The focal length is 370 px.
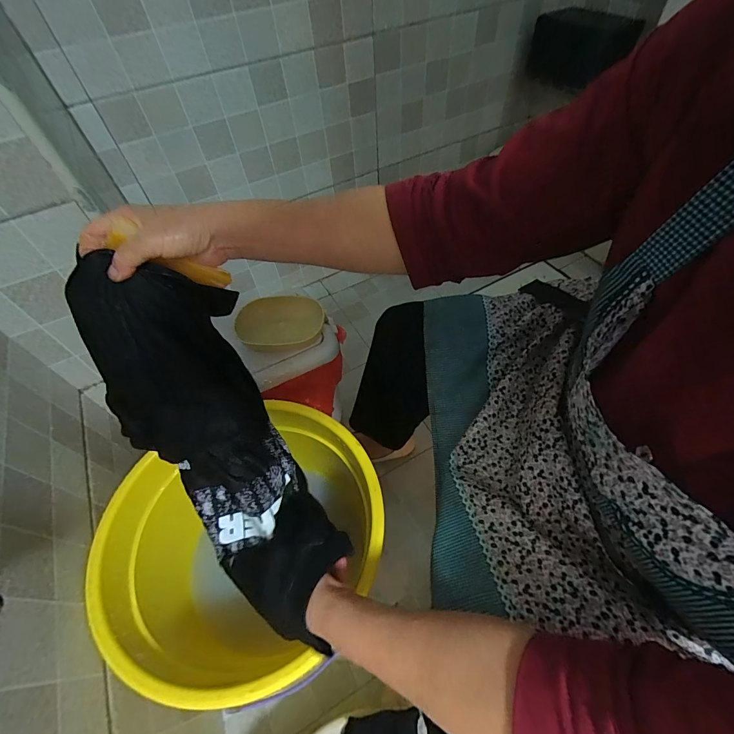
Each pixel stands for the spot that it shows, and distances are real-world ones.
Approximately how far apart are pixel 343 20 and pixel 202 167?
0.47 m

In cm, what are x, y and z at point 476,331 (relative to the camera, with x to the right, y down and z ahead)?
(14.2, -4.6, 47.3)

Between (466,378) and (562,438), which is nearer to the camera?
(562,438)

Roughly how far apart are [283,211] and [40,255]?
15.42 inches

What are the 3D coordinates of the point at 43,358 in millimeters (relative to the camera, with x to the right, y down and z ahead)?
(-522, -14, 589)

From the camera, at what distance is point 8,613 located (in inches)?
13.71

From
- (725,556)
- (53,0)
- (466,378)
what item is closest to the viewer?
(725,556)

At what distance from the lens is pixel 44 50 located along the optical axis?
0.62 metres

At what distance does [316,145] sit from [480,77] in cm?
55.8

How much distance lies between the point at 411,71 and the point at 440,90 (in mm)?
117

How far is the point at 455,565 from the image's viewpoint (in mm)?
364

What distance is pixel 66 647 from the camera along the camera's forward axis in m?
0.39

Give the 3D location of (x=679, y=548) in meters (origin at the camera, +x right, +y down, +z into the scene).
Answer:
(0.187, 0.109, 0.219)

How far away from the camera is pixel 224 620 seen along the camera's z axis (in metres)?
0.57

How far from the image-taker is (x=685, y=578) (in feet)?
0.71

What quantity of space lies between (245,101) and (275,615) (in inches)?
38.17

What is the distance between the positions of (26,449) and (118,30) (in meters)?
0.73

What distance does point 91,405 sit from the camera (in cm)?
68.2

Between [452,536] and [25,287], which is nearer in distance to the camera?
[452,536]

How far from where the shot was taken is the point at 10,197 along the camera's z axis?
439mm

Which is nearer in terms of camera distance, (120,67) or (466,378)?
(466,378)

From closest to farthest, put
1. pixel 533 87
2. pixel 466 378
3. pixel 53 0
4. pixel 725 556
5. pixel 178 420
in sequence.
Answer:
pixel 725 556 < pixel 178 420 < pixel 466 378 < pixel 53 0 < pixel 533 87

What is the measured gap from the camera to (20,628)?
0.35 meters
